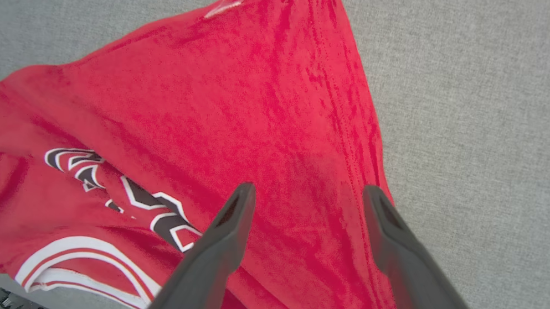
Distance of the point at x=193, y=73 from the lens? Give it in centimetres. Answer in a sentence.
The camera is separated from the point at x=193, y=73 by 20.0 cm.

Distance of the point at x=13, y=249 from the lens? Give it in centimetres. Answer in a sentence.
The camera is separated from the point at x=13, y=249 by 23.0 cm.

Distance of the point at x=433, y=189 from the lens? Give it in centimetres. Answer in a sentence.
The camera is separated from the point at x=433, y=189 by 17.6 cm.

Distance of the point at x=273, y=204 from the lens? Give it in centimetres. Answer in a sentence.
The camera is separated from the point at x=273, y=204 by 19.2 cm.

Distance of the point at x=114, y=179 from the lens? Give it in centimetres. Answer in a sentence.
The camera is separated from the point at x=114, y=179 by 18.4 cm.

Distance of the point at x=67, y=180 from the lens? Give it in centimetres. Answer in a sentence.
The camera is separated from the point at x=67, y=180 by 21.2 cm.

